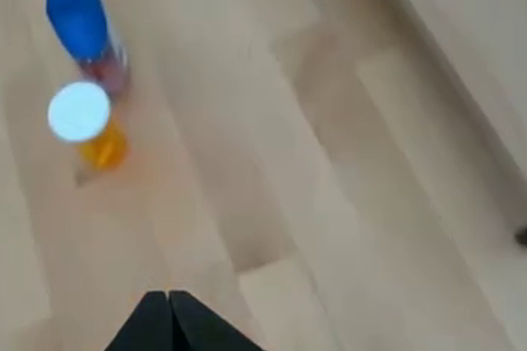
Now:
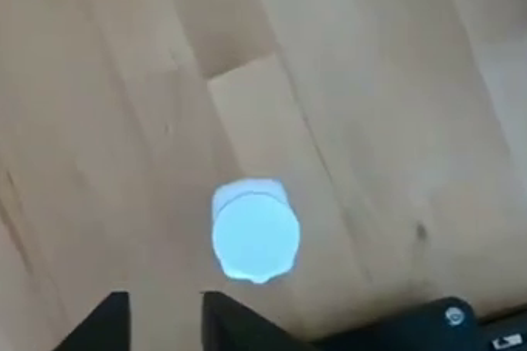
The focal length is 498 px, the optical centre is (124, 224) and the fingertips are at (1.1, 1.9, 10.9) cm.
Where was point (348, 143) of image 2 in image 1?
[365, 337]
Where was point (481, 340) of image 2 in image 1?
out of view
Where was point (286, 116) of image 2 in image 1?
[308, 310]
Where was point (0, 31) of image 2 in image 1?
[72, 226]
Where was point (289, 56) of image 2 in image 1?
[308, 259]
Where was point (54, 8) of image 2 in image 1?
[117, 211]
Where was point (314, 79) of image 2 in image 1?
[330, 280]
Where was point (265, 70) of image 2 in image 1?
[287, 269]
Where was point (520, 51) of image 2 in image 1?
[509, 269]
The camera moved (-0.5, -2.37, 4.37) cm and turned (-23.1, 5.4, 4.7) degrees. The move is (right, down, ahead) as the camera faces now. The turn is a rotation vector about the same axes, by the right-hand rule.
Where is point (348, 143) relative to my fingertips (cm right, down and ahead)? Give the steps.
Same point in image 1: (365, 337)
Lens distortion: small
Without the rotation = (365, 337) rotated by (23.1, -5.4, -4.7) degrees = (309, 115)
Disparity in x = 309 − 348 = -39 px
Pixels from centre = 309 − 124 = 185 px
Depth = (focal length × move right − pixels from centre × move ahead) / disparity = (498 × (-0.5) − 185 × 4.37) / (-39) = (-249 − 808.45) / (-39) = -1057.45 / (-39) = 27.1 cm
Right of the camera = (x − centre x) × depth / focal length = (348 − 124) × 27.1 / 498 = 12.2 cm
Down from the camera = (y − centre y) × depth / focal length = (143 − 224) × 27.1 / 498 = -4.4 cm
Offset = (right, down, depth) − fingertips = (12.2, -4.4, 27.1) − (1.1, 1.9, 10.9) = (11.1, -6.3, 16.2) cm
Between the fingers? no
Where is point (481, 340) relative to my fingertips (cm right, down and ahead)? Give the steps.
Same point in image 1: out of view, so can't triangulate
Depth by eye ≈ 25.9 cm
Right of the camera ≈ 18.8 cm
Down from the camera ≈ 6.1 cm
Offset = (right, down, depth) − fingertips = (18.8, 6.1, 25.9) − (1.1, 1.9, 10.9) = (17.7, 4.2, 15.0) cm
Between the fingers? no
